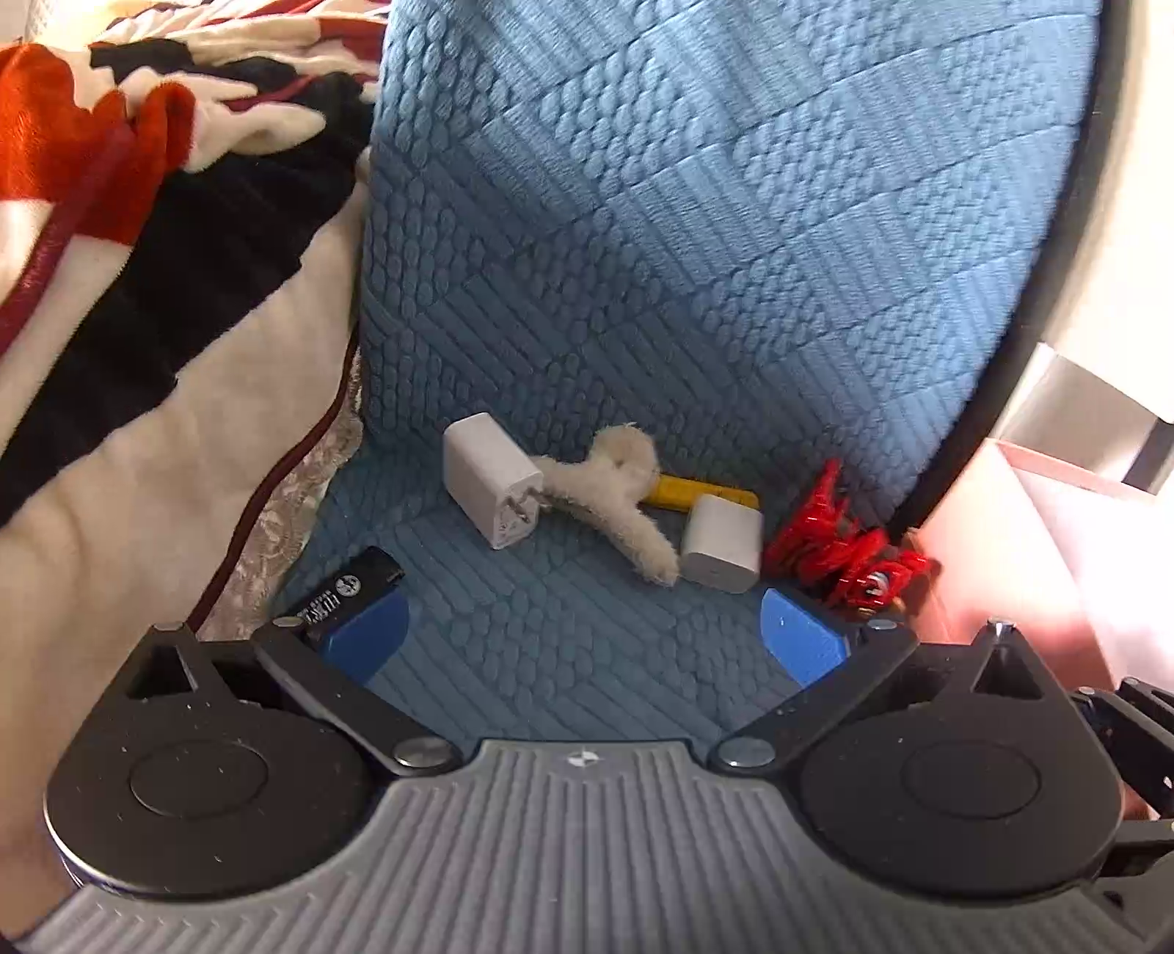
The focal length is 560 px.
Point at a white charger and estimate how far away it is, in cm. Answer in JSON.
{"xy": [490, 481], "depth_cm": 27.2}
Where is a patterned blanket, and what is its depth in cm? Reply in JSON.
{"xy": [147, 257], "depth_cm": 13.7}
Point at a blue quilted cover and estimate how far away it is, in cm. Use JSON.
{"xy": [661, 294], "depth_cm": 25.5}
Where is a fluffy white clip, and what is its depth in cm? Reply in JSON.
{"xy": [617, 492], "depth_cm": 28.3}
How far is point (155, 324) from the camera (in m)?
0.140
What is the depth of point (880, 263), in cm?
23.0
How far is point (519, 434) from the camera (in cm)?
30.4
